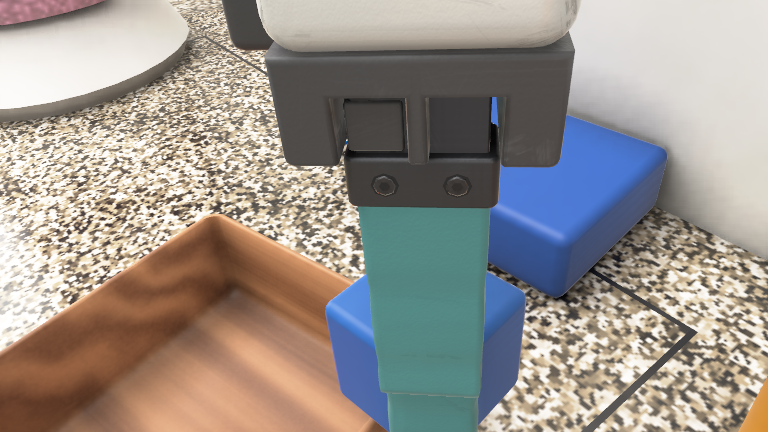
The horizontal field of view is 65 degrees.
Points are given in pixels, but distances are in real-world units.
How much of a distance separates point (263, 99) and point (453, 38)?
59.6 centimetres

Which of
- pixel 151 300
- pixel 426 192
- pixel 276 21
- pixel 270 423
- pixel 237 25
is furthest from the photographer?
pixel 151 300

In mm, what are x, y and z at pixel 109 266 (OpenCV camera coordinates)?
(-207, 38, 453)

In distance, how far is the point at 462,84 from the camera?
0.090 m

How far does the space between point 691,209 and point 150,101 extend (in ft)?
1.812

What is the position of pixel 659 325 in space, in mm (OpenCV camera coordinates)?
(172, 68, 374)

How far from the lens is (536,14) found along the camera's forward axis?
8.2 centimetres

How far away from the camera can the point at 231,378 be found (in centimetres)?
35.9

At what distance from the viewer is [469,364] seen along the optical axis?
0.140m

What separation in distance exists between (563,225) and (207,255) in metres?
0.226

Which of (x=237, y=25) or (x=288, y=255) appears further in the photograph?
(x=288, y=255)

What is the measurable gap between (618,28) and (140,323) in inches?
14.82

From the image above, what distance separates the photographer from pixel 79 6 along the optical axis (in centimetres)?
62.5

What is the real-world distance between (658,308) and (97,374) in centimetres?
34.6

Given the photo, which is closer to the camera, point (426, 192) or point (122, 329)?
point (426, 192)

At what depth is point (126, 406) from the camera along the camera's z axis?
34.8cm

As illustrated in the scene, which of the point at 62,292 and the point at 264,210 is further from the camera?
the point at 264,210

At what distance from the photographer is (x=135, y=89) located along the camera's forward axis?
0.696m

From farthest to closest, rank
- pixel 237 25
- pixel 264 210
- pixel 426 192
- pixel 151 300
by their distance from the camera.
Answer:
pixel 264 210 > pixel 151 300 > pixel 237 25 > pixel 426 192

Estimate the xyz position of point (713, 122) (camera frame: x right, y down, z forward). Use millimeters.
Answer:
(220, -62, 401)

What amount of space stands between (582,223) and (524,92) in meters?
0.302

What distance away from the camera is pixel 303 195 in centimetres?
50.9

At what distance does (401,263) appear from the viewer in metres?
0.121
